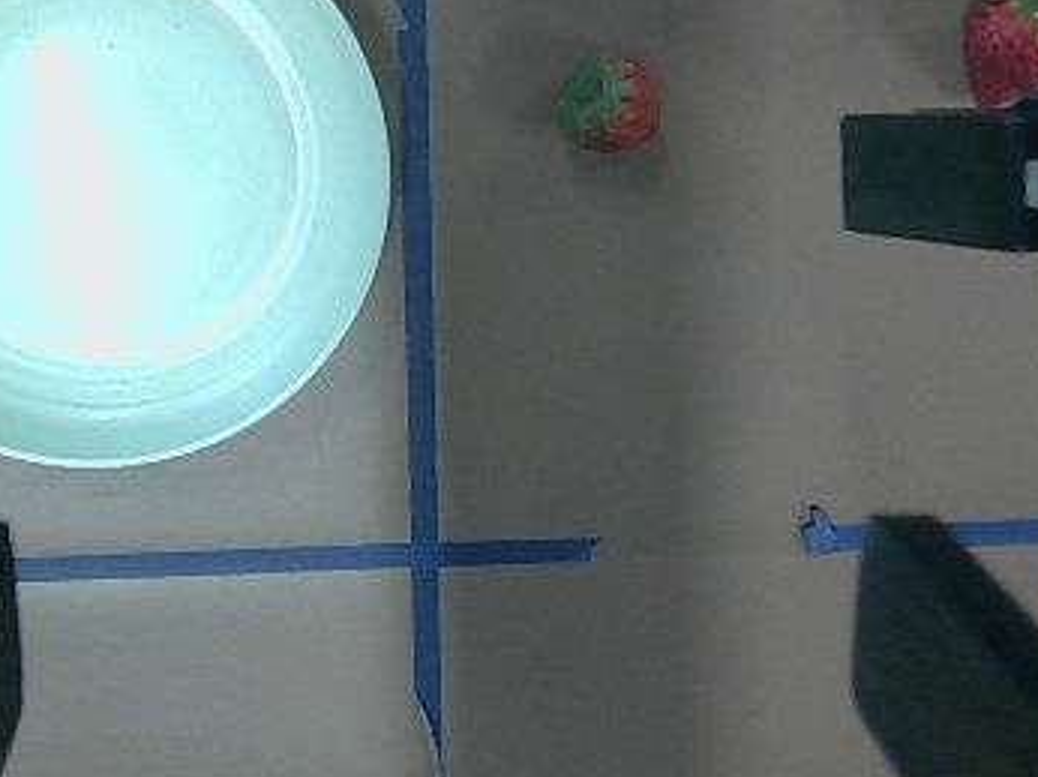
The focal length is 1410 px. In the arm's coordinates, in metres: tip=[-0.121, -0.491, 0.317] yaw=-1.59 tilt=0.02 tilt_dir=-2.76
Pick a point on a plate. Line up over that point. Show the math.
Plate: at (85, 142)
Going straight down, the gripper lands at: (381, 131)
Offset right in the picture ≈ -0.097 m
Offset up in the picture ≈ -0.004 m
Picture right, in the arm's axes = (cos(yaw), sin(yaw)) = (cos(-1.59), sin(-1.59)) = (-0.019, -1.000)
Picture up, in the arm's axes = (-sin(yaw), cos(yaw)) = (1.000, -0.019)
Move = offset right × picture right + offset up × picture up = -0.097 × (-0.019, -1.000) + (-0.004) × (1.000, -0.019) = (-0.002, 0.097) m
Goal = tip + move = (-0.121, -0.491) + (-0.002, 0.097) = (-0.123, -0.394) m
Distance to move = √((-0.002)² + 0.097²) = 0.097 m
Lined up before the move (within 0.02 m)? 0.097 ≥ 0.02, so no
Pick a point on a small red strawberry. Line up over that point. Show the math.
Small red strawberry: at (1018, 31)
Going straight down, the gripper lands at: (381, 131)
Offset right in the picture ≈ 0.198 m
Offset up in the picture ≈ 0.028 m
Picture right, in the arm's axes = (cos(yaw), sin(yaw)) = (cos(-1.59), sin(-1.59)) = (-0.019, -1.000)
Picture up, in the arm's axes = (-sin(yaw), cos(yaw)) = (1.000, -0.019)
Move = offset right × picture right + offset up × picture up = 0.198 × (-0.019, -1.000) + 0.028 × (1.000, -0.019) = (0.024, -0.199) m
Goal = tip + move = (-0.121, -0.491) + (0.024, -0.199) = (-0.097, -0.690) m
Distance to move = √(0.024² + (-0.199)²) = 0.200 m
Lined up before the move (within 0.02 m)? 0.200 ≥ 0.02, so no
